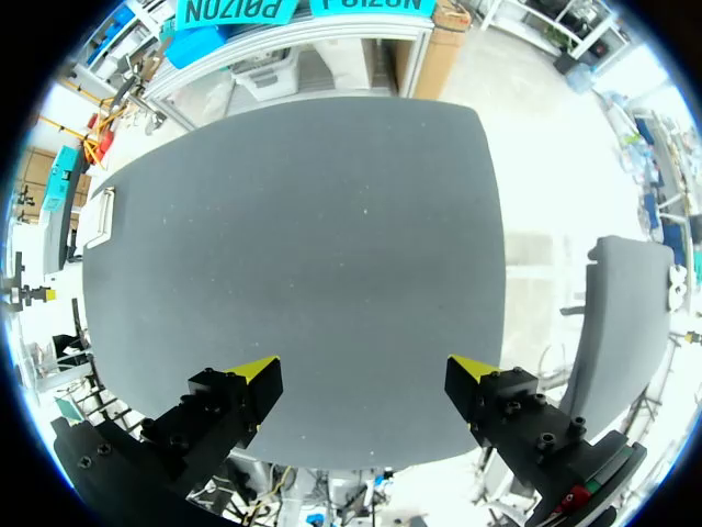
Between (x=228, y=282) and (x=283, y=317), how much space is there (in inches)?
4.29

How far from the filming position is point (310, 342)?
0.325 m

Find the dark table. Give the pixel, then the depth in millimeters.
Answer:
(297,254), 326 millimeters

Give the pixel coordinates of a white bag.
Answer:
[103, 215]

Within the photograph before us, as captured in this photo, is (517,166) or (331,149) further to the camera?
(517,166)

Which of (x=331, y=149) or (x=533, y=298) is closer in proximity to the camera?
(x=331, y=149)

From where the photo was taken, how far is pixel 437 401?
12.70 inches

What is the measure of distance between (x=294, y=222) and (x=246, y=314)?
0.161 m

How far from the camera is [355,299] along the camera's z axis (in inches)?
12.79

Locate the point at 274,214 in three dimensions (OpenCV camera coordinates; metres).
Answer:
(-0.134, -0.088, 0.326)

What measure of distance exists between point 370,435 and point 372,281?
261 mm

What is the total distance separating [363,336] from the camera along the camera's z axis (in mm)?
325

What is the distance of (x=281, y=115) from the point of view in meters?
0.326

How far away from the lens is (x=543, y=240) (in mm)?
1076

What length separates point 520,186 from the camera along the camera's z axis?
1077 millimetres

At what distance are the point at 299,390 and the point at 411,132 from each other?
45.3cm

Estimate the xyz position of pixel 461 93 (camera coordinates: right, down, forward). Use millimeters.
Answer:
(631, -1159, 1072)

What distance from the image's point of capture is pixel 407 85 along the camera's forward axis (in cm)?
68.3
